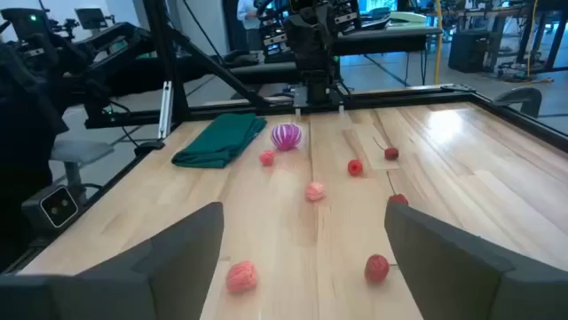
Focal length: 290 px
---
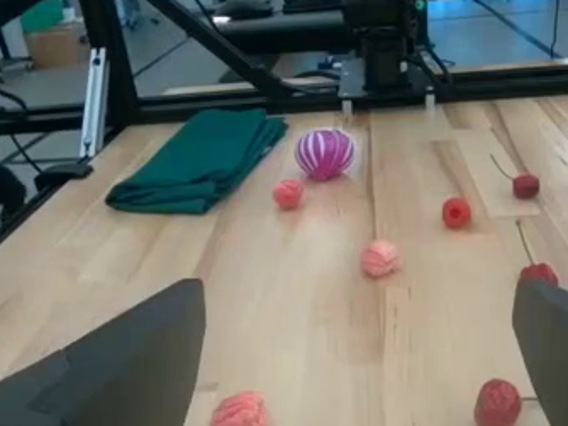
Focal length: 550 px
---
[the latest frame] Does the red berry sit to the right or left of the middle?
right

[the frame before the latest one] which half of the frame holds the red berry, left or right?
right

